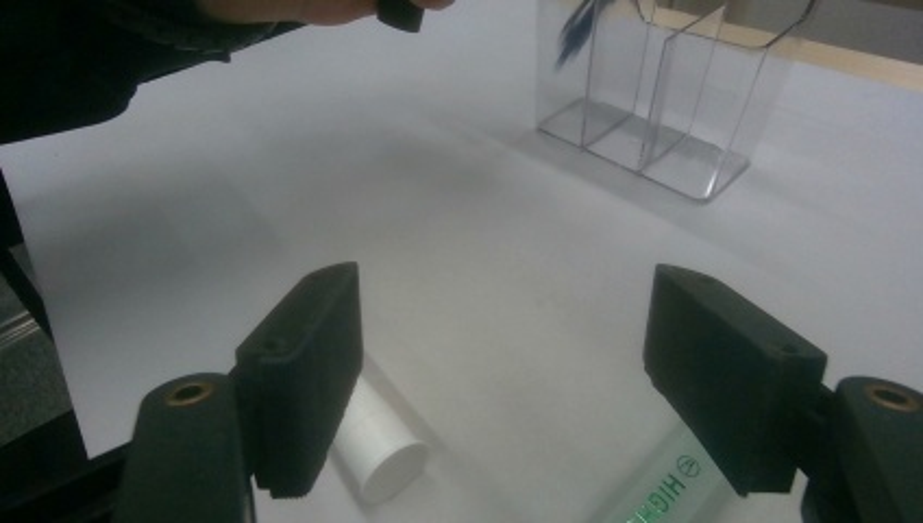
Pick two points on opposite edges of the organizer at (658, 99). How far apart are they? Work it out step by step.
True size ~ 13.0 cm
Edge pixels: (538, 100), (773, 100)
Size in pixels = 773 - 538 = 235 px
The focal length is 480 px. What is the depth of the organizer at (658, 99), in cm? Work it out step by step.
Depth = focal length * true size / size in pixels = 480 * 13.0 / 235 = 26.6 cm
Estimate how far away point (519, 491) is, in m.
0.167
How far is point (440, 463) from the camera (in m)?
0.177
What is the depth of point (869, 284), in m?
0.215
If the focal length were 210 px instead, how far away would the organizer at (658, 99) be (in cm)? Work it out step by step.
Depth = focal length * true size / size in pixels = 210 * 13.0 / 235 = 11.6 cm
